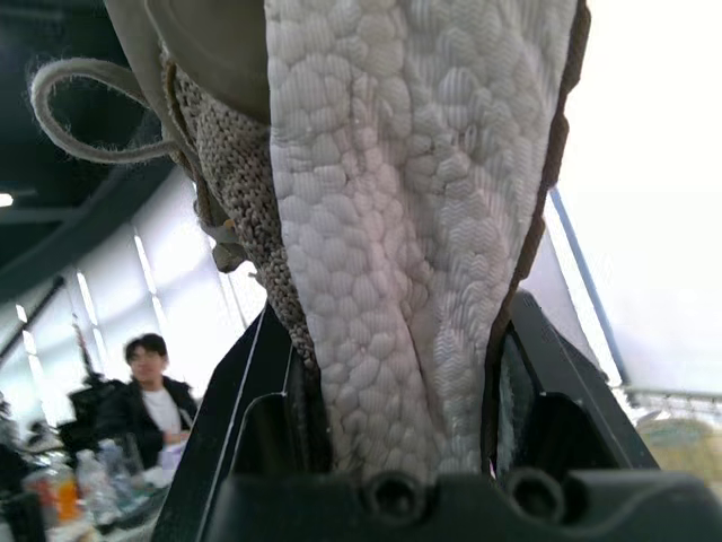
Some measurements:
How far from the camera would you say the white sole seen at x=395, y=227 is? Tell me briefly.
Depth: 65 mm.
Range to point x=288, y=136? Tell me briefly.
Approximately 59 mm.
Where along the depth axis is point x=448, y=400, counting from the camera? Tell me briefly.
Maybe 71 mm.
Give the 3D distance separating point x=448, y=400 and the white sole seen at x=395, y=227. Tell me briefly.
Close to 30 mm.
From where this photo was taken, how far away is point x=554, y=167? Tell me briefly.
Looks like 68 mm.
Where along the depth axis is point x=467, y=365, counting from the camera? Answer in a sentence.
It's about 70 mm away.
Find the depth of point x=412, y=339. Tell me briefly.
Approximately 70 mm.
